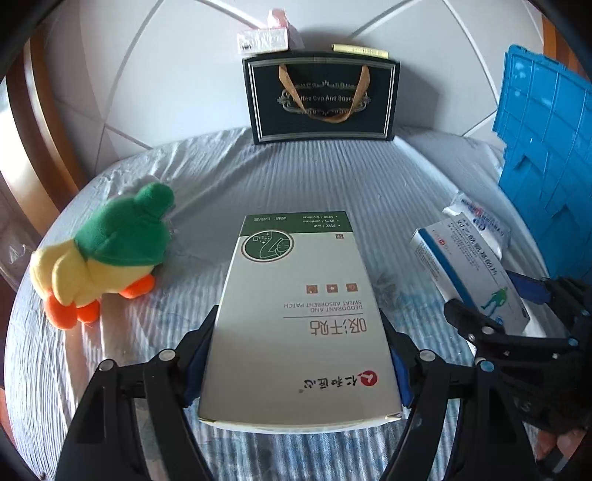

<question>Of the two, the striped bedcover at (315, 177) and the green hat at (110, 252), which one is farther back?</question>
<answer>the striped bedcover</answer>
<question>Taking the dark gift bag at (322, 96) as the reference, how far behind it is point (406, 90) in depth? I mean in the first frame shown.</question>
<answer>75 mm</answer>
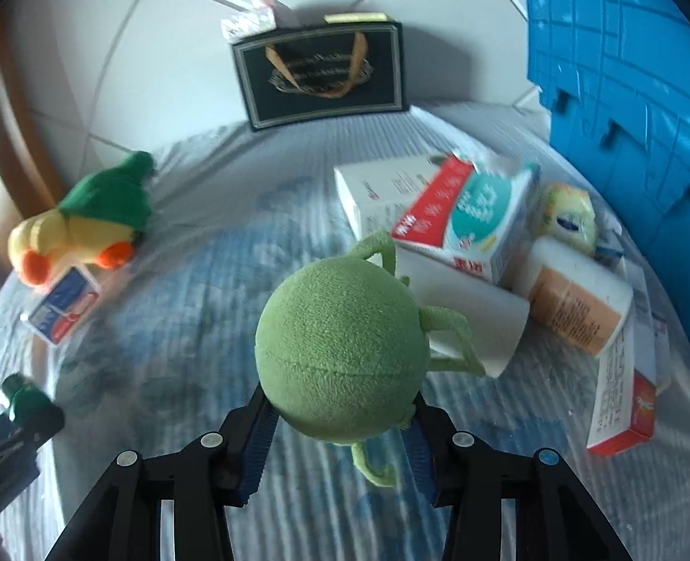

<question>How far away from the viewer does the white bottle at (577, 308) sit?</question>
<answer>131 mm</answer>
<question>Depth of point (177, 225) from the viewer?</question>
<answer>292 mm</answer>
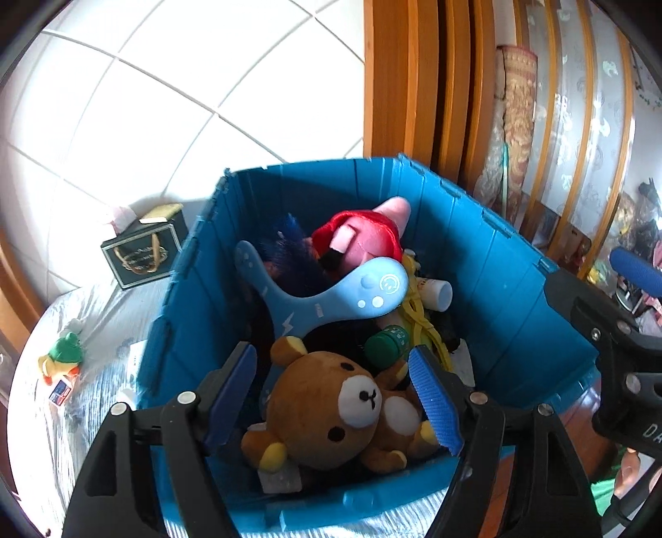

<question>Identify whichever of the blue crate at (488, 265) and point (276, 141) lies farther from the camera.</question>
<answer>point (276, 141)</answer>
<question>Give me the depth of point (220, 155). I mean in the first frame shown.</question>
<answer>396 mm</answer>
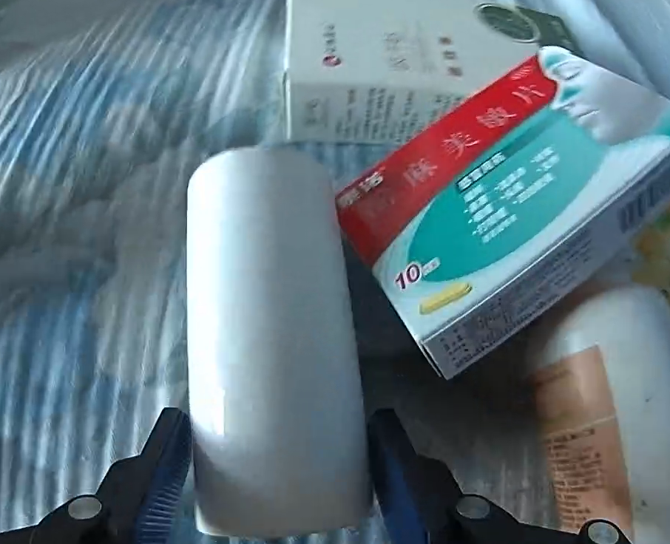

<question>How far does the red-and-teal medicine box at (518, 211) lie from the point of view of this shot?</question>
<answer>108 mm</answer>
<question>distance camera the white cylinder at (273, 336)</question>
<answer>100 mm</answer>
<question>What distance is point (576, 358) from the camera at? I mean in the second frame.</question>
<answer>149 mm</answer>
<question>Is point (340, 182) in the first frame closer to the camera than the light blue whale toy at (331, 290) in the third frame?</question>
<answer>no</answer>
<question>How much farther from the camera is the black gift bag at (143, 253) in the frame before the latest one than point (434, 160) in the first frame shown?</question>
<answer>231 mm</answer>
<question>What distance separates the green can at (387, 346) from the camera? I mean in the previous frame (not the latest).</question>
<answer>276 mm</answer>
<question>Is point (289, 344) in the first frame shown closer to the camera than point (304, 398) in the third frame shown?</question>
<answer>yes</answer>
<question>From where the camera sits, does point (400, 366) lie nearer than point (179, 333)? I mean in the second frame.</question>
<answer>yes</answer>
